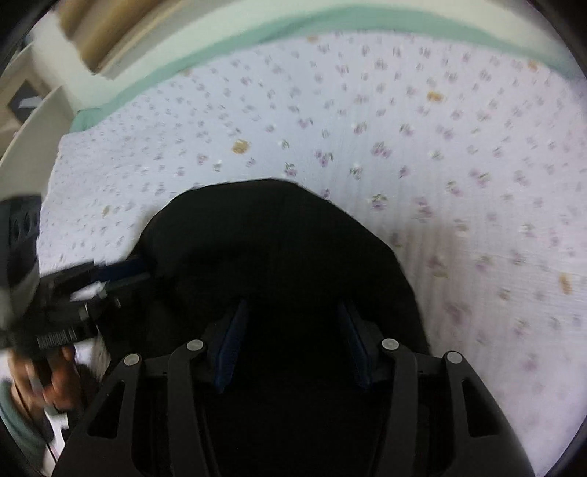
how far between the spot at (333, 82) and the spot at (360, 273)
Measure in cm. Return JSON.
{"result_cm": 21.2}
Report the depth value at the spot at (164, 100). Measure in cm. Return JSON.
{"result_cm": 33.0}
What's the camera's distance to the spot at (474, 138), in cm? Return JSON.
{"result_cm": 13.0}
